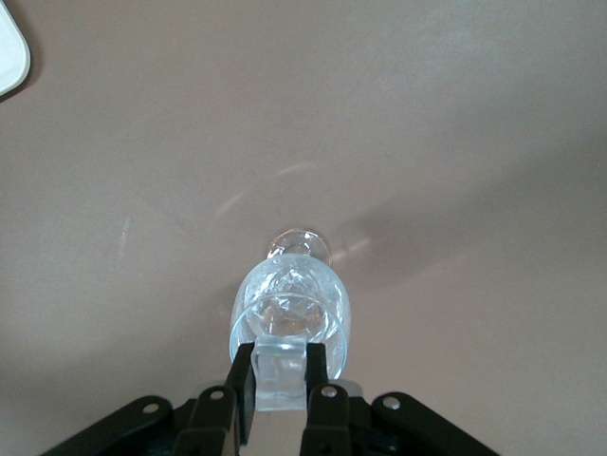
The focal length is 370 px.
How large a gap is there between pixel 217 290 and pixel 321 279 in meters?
0.221

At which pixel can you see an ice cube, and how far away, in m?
(282, 373), 0.144 m

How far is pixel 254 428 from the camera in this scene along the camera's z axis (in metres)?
0.423

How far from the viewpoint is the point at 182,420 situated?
0.367ft

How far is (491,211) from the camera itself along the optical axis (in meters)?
0.373

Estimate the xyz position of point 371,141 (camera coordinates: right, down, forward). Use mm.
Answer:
(65, -88, 365)

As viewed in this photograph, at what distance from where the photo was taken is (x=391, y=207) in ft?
1.232

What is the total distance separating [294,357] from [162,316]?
303 millimetres

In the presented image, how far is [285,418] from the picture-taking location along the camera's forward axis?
41.9 centimetres

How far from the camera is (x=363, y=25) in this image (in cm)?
34.8

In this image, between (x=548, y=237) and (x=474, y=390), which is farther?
(x=474, y=390)

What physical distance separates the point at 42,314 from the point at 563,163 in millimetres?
577

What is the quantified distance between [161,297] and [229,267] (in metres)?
0.084

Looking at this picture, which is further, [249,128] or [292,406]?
[249,128]

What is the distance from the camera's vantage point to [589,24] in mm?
343

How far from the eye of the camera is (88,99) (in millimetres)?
366

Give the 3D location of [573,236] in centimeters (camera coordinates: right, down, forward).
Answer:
(27.6, 0.7, 37.5)

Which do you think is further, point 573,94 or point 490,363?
point 490,363
